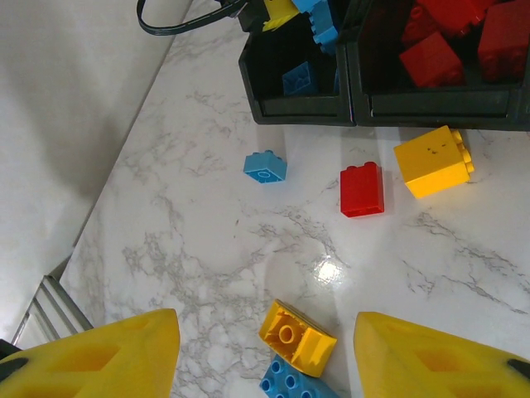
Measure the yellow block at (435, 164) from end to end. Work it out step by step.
Physical span ≈ 4.3 cm
Edges: (425, 133), (444, 189)
Apparent span = √((444 − 425)² + (189 − 133)²) = 59 px
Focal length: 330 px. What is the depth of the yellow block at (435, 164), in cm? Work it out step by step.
Distance = focal length × physical span ÷ apparent span = 330 × 4.3 ÷ 59 = 24.1 cm
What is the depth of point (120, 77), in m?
0.653
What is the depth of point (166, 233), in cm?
43.2
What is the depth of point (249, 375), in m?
0.285
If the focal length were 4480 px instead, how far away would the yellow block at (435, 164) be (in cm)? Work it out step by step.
Distance = focal length × physical span ÷ apparent span = 4480 × 4.3 ÷ 59 = 326.5 cm
